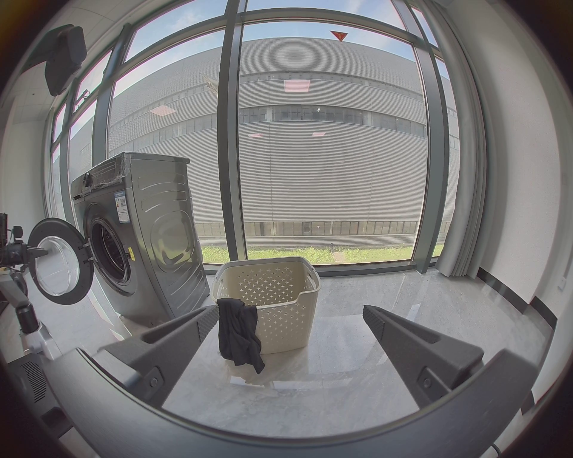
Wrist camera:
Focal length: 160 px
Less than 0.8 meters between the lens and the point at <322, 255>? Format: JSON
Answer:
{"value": false}
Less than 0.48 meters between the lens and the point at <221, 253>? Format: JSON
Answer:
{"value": false}
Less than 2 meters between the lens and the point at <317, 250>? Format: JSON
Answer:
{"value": true}
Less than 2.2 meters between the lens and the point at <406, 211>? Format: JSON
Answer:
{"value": true}
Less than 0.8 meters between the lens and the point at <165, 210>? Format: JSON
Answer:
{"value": true}
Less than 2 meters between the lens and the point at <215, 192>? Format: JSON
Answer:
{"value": true}
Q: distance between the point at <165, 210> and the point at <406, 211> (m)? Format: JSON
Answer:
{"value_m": 1.529}
